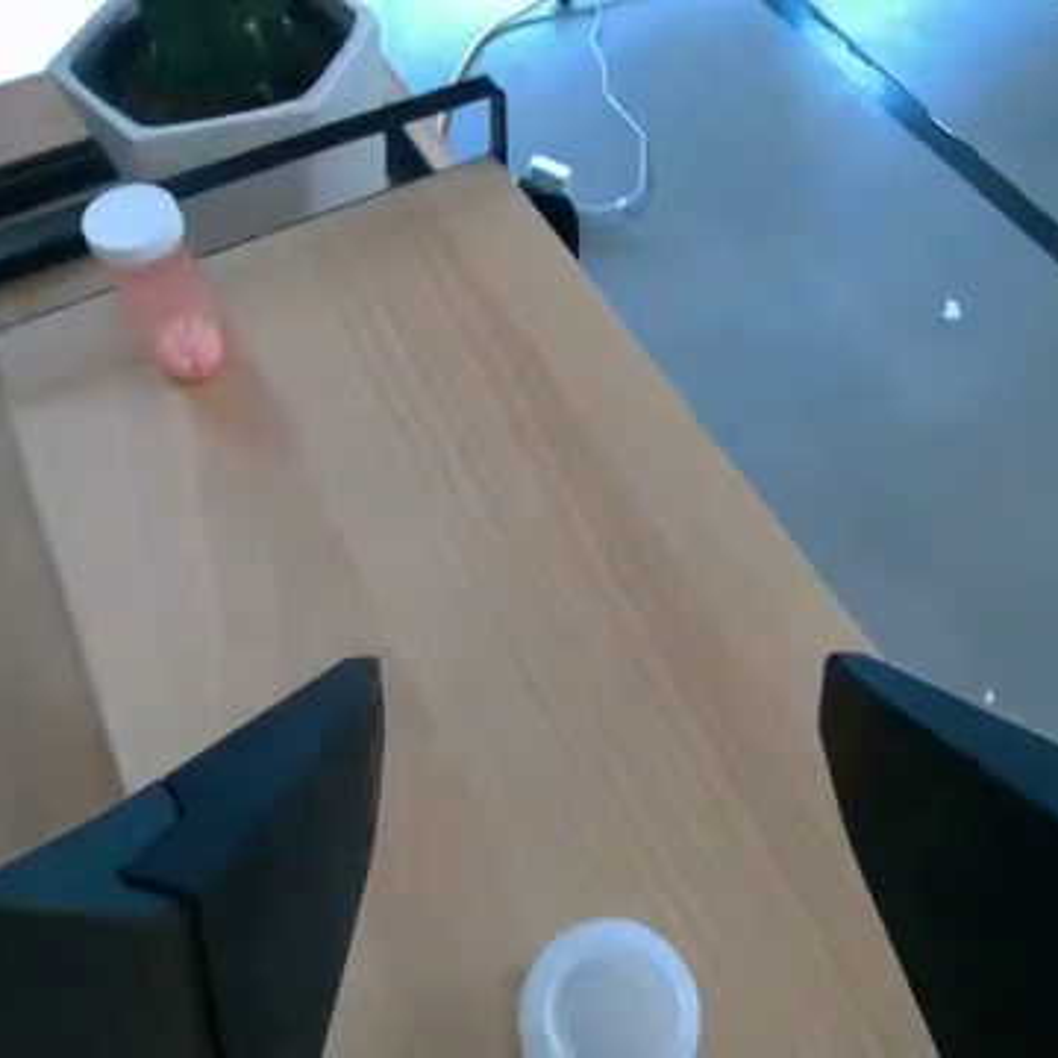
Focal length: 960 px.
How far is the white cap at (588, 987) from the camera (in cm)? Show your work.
Physical span ≈ 3.1 cm
Edges: (521, 987), (697, 987)
Apparent span = 697 - 521 = 176 px
Depth = focal length * physical span / apparent span = 960 * 3.1 / 176 = 16.9 cm
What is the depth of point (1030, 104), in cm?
196.3
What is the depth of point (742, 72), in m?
2.015
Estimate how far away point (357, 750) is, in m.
0.090
